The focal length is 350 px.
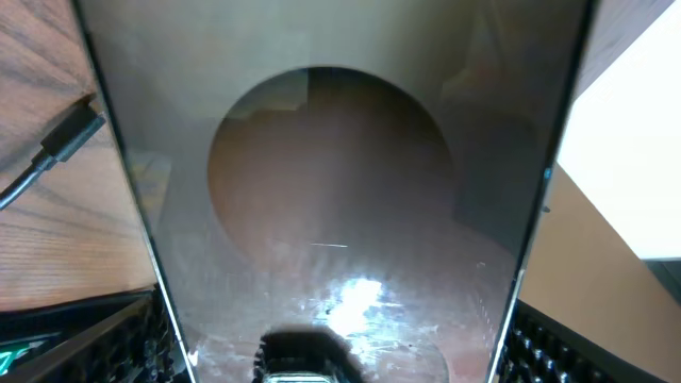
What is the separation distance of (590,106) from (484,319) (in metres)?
0.776

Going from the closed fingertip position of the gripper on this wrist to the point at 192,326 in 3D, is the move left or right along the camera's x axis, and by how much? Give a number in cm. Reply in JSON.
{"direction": "left", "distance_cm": 3.3}

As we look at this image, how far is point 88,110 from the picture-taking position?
135 millimetres

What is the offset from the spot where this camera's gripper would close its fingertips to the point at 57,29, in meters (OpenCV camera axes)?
(-0.091, -0.086, 0.015)

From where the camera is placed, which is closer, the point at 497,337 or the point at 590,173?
the point at 497,337

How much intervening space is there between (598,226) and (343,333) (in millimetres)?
940

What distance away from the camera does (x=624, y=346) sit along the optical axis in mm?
724

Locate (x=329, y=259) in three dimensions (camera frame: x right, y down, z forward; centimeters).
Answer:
(-0.3, 1.3, 6.7)

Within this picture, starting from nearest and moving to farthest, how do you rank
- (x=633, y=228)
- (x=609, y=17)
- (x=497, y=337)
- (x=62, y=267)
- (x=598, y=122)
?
(x=497, y=337) → (x=62, y=267) → (x=609, y=17) → (x=598, y=122) → (x=633, y=228)

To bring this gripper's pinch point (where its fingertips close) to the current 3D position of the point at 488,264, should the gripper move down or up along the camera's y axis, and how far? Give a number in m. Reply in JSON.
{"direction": "up", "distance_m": 0.020}

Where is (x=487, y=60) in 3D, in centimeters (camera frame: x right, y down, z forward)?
(2.2, -2.0, 5.1)

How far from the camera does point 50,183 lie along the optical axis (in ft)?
0.551

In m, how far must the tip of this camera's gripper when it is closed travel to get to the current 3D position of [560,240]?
0.876

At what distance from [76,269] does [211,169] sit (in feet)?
0.895

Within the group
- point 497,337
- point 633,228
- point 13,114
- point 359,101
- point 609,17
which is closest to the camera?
point 359,101

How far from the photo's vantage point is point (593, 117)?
680 millimetres

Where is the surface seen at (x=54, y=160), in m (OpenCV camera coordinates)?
(-0.114, -0.013, 0.135)

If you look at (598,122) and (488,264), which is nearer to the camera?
(488,264)

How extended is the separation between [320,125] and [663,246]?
3.016ft

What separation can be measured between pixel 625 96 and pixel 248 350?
29.23 inches

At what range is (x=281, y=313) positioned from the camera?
0.073 metres

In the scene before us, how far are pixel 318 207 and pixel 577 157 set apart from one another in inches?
35.81

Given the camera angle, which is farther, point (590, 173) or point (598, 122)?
point (590, 173)

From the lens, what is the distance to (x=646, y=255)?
75.3 cm

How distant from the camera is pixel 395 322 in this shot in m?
0.073

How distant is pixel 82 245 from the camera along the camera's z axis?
0.232m

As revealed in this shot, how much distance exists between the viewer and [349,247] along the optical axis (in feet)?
0.215
